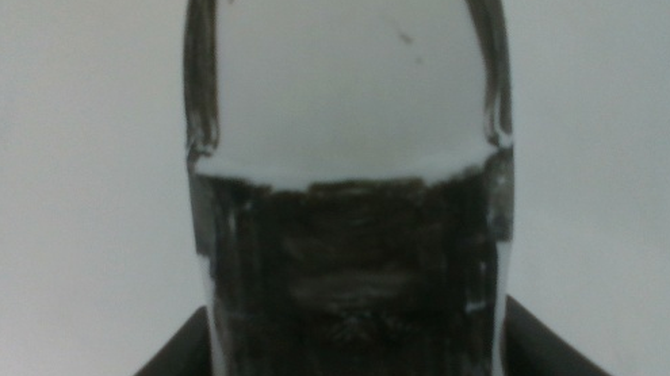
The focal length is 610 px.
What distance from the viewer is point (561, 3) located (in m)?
0.205

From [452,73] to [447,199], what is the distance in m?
0.017

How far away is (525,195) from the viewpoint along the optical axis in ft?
0.722

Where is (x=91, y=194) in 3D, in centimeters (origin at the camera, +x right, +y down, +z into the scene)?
(-8.9, 0.2, 22.5)

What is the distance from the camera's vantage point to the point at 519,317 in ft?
0.348

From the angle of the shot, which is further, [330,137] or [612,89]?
[612,89]

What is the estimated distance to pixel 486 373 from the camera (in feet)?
0.374

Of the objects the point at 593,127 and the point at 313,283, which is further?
the point at 593,127

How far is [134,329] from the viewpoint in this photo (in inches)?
9.35

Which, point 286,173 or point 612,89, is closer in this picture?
point 286,173

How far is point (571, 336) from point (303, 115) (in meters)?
0.191

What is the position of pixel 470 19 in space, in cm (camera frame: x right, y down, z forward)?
(5.1, -6.3, 23.0)

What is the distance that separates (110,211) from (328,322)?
165mm

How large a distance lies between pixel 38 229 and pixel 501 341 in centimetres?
18.8

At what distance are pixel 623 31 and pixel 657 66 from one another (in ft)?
0.055

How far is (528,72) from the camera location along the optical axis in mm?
210

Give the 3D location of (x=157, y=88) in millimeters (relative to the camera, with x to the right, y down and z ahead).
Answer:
(-61, -34, 214)

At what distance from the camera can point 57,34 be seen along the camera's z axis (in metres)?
0.212

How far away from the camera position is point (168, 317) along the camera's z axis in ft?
0.774

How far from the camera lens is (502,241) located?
0.231 metres

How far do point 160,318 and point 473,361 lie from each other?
0.120 metres
